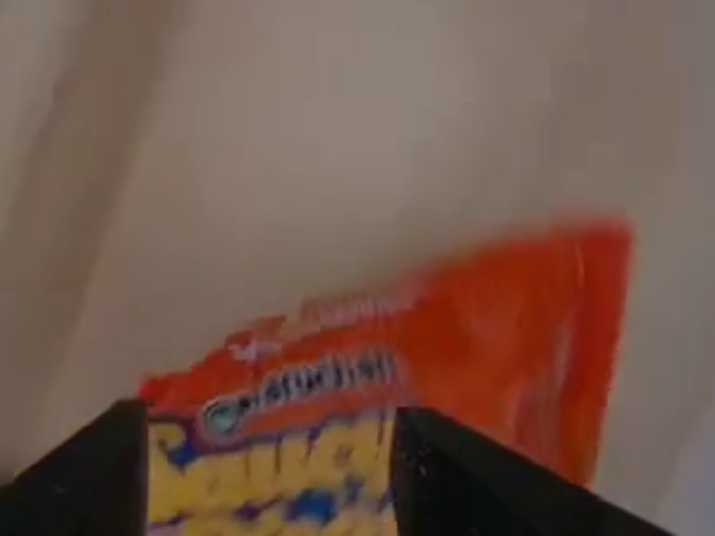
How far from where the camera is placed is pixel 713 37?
0.830 feet

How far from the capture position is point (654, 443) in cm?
26.2

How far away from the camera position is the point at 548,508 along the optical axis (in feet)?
0.251

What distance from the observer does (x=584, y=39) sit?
0.793 ft

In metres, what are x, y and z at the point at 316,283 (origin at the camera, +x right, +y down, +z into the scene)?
(-0.012, 0.005, 0.226)

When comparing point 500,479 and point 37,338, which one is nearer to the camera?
point 500,479

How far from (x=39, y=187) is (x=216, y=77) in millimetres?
57

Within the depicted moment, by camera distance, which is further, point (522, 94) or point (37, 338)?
point (522, 94)

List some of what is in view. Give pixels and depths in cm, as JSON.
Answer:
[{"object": "orange packet", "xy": [321, 474], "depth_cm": 19.1}]

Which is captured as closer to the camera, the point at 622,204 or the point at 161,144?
the point at 161,144

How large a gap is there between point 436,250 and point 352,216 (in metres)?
0.027

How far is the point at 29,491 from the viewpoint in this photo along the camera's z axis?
71 mm

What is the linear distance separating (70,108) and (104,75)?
0.013 meters

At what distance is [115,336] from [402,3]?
0.403 feet

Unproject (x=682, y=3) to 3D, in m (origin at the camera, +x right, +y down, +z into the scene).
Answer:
(0.092, -0.076, 0.249)

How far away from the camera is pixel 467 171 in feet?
0.773

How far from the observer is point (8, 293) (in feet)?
0.661

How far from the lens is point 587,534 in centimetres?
7.2
